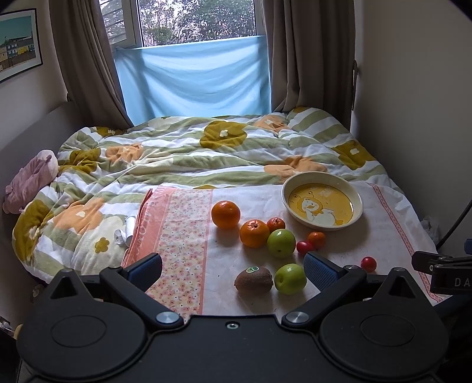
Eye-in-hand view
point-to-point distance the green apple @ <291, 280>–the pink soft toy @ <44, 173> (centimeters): 118.0
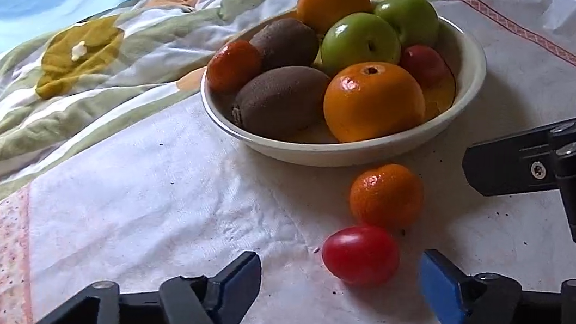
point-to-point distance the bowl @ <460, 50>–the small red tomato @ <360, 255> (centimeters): 18.6
